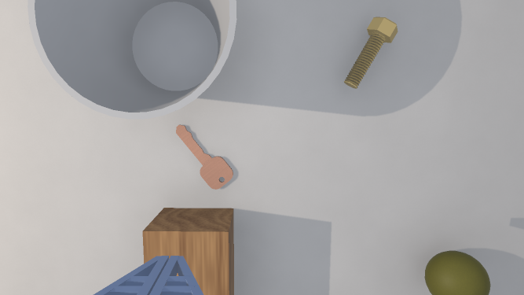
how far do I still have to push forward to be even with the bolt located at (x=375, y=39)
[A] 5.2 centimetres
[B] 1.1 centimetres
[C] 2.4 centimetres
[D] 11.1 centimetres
[D]
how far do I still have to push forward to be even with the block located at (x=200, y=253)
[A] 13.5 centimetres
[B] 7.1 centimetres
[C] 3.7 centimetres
[B]
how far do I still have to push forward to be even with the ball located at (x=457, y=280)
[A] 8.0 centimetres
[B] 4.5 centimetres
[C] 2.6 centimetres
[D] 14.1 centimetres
[A]
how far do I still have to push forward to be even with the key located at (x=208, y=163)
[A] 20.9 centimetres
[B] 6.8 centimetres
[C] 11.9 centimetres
[C]
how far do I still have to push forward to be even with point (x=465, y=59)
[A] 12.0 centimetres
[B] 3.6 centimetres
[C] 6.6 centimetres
[A]
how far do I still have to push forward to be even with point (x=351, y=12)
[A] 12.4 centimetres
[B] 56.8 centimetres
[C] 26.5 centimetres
[A]
